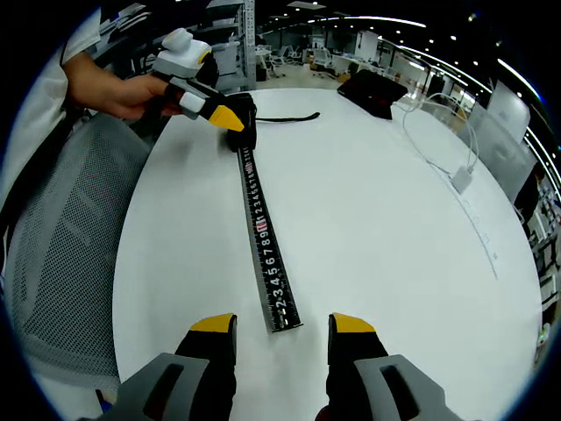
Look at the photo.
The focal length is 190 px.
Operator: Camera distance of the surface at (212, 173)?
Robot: about 245 millimeters
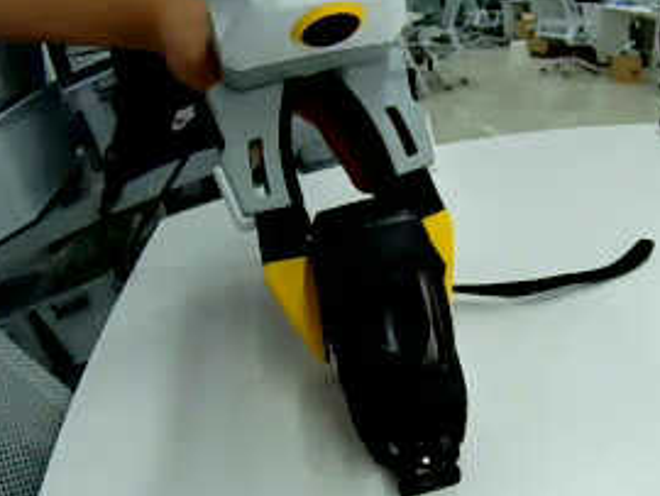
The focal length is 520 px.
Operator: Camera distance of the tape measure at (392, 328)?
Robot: about 173 millimeters
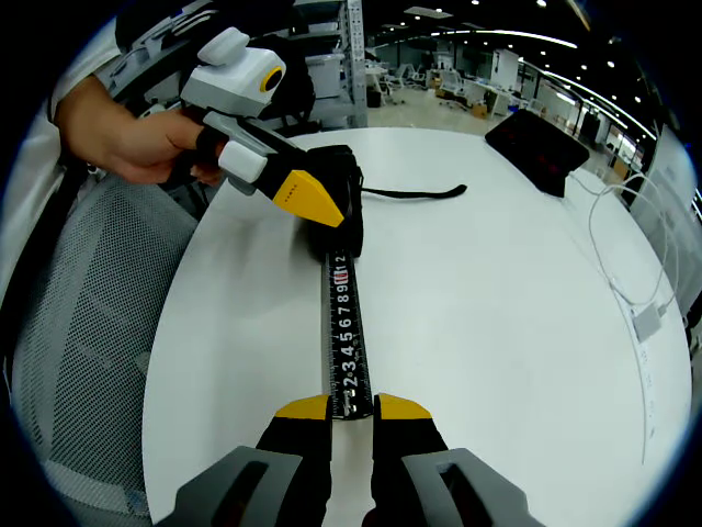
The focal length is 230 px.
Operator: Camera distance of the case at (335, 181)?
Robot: about 167 millimeters
